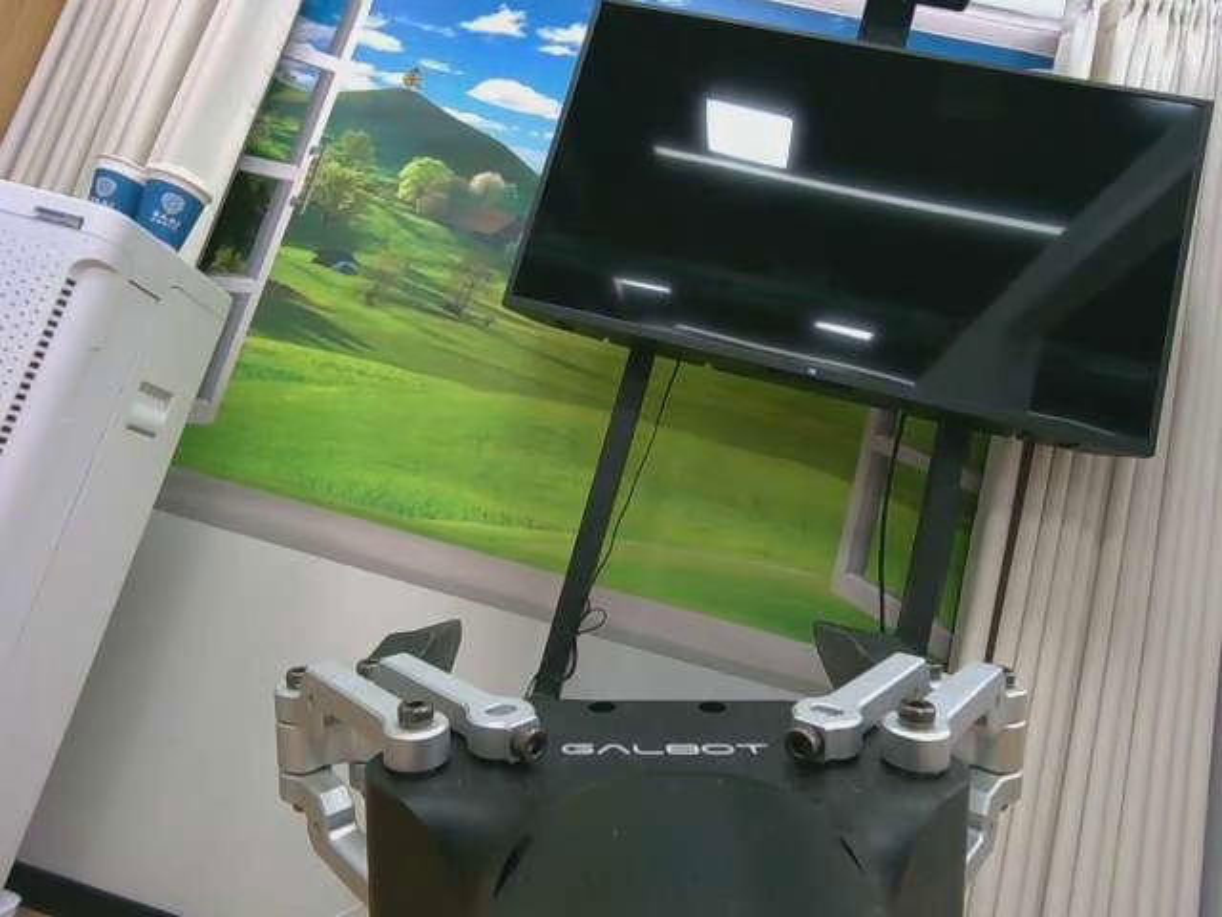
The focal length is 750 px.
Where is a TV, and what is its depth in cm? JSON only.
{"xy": [923, 234], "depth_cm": 110.4}
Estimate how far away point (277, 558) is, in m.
1.324
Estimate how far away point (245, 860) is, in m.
1.231
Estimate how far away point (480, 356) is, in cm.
137.4
